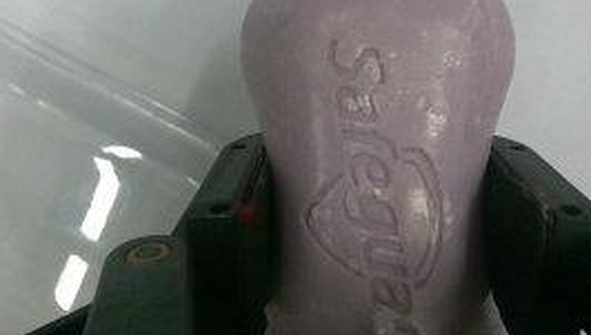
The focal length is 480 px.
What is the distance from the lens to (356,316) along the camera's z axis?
2.75 inches

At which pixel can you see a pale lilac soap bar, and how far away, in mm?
[376, 211], 69 mm

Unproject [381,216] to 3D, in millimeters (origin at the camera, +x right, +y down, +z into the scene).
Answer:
(12, 7, 69)

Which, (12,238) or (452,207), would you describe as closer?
(452,207)

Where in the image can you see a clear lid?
(3,180)

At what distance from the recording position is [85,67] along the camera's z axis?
146 millimetres

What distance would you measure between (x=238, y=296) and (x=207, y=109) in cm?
8.3

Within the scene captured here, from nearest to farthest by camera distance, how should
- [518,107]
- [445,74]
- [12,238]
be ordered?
[445,74] < [518,107] < [12,238]

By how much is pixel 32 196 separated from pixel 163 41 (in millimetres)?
62

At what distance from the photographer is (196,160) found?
5.73 inches

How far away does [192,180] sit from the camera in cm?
14.6

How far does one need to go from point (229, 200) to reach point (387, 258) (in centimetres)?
2.4

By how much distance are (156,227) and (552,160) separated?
11.8 centimetres

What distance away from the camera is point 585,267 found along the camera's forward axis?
6.6 cm

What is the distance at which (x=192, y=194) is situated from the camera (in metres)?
0.147

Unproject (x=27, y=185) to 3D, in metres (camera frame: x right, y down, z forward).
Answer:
(-0.081, 0.005, 0.152)

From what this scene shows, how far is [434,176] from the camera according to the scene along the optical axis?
6.9 centimetres

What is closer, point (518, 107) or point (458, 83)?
point (458, 83)

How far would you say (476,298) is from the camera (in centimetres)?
7.5
